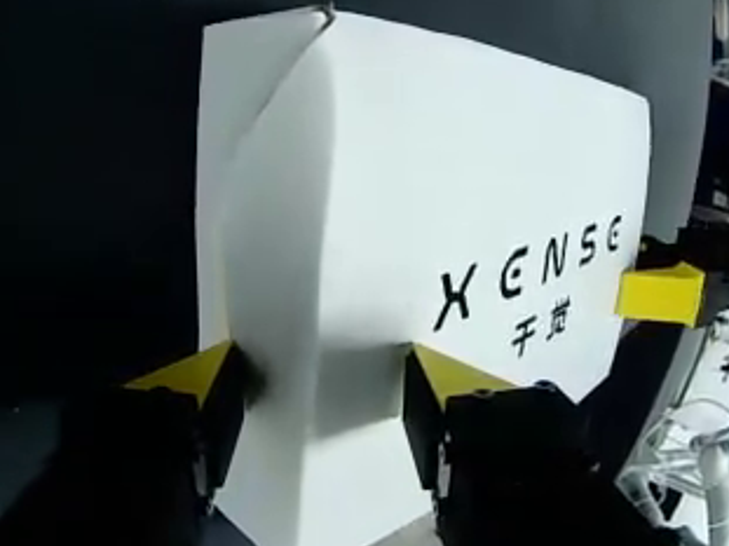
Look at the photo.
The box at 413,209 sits 10.0 cm from the camera.
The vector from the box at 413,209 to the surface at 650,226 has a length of 39.3 cm.
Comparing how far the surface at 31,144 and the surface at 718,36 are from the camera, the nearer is the surface at 31,144.
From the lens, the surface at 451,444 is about 7.8 cm away.
